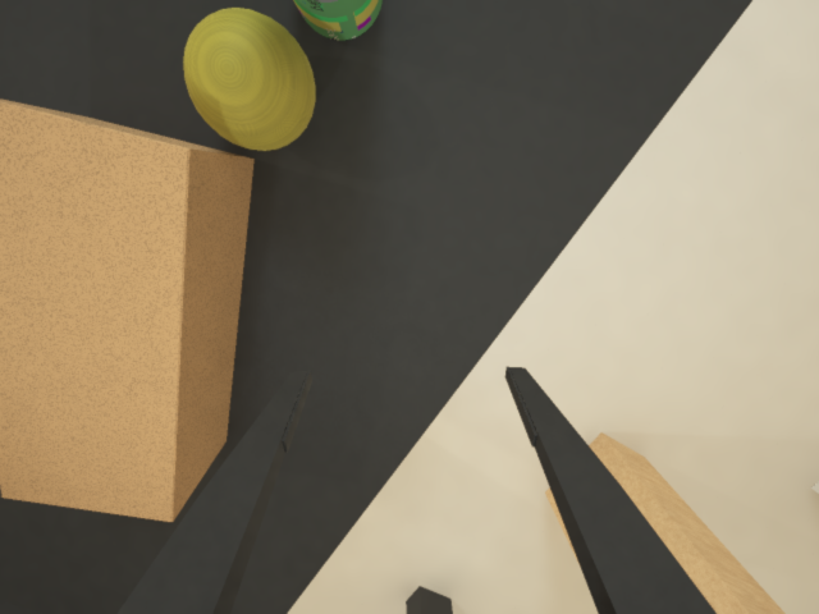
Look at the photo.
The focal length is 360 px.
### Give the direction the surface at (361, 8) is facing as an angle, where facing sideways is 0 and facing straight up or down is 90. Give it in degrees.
0

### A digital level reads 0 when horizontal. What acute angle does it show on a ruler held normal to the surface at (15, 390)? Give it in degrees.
90

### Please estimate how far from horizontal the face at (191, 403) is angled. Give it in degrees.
90

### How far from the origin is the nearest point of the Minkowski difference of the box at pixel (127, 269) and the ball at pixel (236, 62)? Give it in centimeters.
0.7

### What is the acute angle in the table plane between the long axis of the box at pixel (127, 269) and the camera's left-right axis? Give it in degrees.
76

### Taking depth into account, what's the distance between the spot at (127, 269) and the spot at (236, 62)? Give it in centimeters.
11.5

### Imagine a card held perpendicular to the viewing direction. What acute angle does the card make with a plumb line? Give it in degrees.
71

